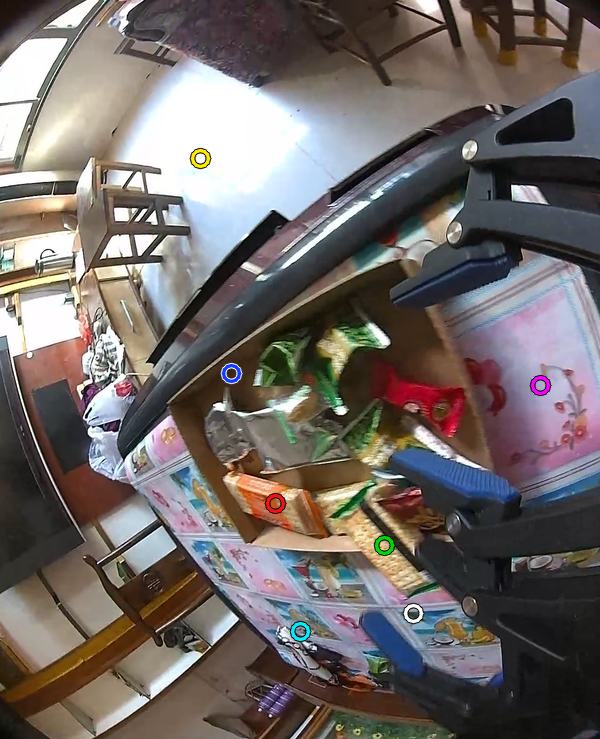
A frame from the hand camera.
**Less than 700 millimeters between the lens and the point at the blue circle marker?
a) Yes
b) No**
a) Yes

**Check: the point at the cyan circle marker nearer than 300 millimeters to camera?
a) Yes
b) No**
b) No

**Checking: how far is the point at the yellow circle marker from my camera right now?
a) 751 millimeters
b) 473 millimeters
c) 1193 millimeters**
c) 1193 millimeters

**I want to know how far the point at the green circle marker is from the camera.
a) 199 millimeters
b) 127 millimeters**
a) 199 millimeters

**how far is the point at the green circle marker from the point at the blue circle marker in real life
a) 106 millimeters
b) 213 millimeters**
b) 213 millimeters

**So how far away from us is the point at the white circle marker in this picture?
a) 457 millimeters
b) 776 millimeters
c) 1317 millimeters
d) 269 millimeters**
d) 269 millimeters

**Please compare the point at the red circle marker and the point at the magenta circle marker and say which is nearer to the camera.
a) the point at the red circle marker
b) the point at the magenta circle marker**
b) the point at the magenta circle marker

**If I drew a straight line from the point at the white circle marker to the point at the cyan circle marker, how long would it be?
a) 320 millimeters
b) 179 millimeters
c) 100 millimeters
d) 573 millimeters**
a) 320 millimeters

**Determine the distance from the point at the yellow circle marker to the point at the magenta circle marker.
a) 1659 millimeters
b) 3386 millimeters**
a) 1659 millimeters

